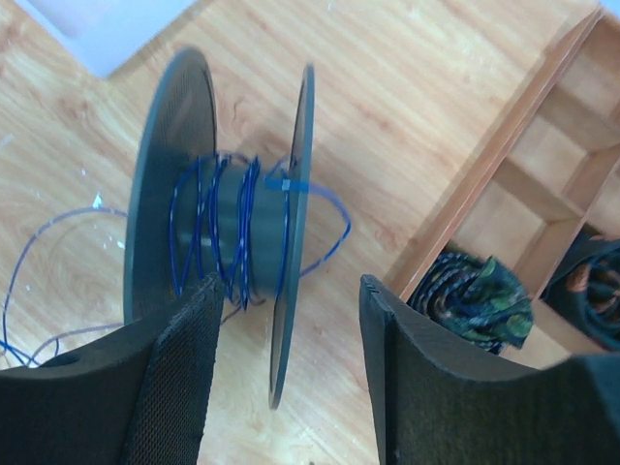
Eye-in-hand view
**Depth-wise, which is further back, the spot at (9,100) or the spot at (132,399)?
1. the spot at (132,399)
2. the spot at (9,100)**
2

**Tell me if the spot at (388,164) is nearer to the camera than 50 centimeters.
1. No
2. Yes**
2

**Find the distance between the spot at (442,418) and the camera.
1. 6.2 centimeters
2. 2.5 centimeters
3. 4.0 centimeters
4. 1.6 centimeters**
1

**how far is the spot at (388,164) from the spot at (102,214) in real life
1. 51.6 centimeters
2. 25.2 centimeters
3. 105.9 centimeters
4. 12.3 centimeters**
2

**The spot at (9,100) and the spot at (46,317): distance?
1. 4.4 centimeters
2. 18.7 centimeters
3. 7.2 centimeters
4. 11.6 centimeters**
2

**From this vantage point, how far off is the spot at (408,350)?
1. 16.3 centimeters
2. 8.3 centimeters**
2

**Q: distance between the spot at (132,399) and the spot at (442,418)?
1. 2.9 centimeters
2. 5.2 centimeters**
2

